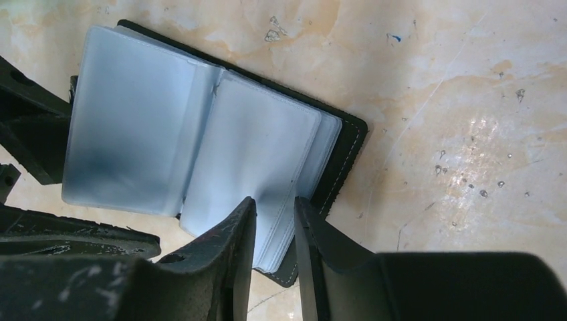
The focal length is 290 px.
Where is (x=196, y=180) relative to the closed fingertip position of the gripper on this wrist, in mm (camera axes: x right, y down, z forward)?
(-45, -10, 13)

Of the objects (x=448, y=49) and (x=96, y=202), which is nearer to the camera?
(x=448, y=49)

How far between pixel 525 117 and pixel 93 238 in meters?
0.182

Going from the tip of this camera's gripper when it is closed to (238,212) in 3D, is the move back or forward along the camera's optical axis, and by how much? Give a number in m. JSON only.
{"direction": "back", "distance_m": 0.032}

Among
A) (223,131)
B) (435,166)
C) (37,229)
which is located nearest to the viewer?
(37,229)

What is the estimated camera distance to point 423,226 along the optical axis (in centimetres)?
13.7

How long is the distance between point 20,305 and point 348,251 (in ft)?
0.221

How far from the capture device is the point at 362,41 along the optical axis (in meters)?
0.130

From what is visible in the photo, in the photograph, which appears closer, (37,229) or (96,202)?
(37,229)

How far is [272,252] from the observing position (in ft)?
0.524

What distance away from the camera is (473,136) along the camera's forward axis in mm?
122

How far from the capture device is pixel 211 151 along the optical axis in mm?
156

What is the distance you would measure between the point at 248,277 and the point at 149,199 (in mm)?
85

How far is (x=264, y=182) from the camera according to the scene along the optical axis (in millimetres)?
150

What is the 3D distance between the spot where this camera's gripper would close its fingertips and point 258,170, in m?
0.019

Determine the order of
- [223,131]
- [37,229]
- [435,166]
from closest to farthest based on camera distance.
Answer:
[37,229]
[435,166]
[223,131]

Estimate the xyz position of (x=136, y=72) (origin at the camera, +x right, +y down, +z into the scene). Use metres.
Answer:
(-0.074, -0.045, 0.144)

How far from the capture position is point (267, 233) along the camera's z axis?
0.514 feet

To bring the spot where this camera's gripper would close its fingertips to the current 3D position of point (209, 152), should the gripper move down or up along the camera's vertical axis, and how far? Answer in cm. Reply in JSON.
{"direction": "up", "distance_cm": 2.6}

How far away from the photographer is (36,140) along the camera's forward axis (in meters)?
0.149

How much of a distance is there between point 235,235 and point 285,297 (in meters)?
0.102

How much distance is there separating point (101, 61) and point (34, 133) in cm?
5.3

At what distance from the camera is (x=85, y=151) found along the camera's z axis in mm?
150

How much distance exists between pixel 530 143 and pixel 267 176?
0.114 meters

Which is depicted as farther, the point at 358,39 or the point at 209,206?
the point at 209,206

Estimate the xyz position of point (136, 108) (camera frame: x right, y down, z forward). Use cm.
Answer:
(-7.6, -2.8, 14.9)

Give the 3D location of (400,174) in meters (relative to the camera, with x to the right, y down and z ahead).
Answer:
(0.055, 0.006, 0.136)
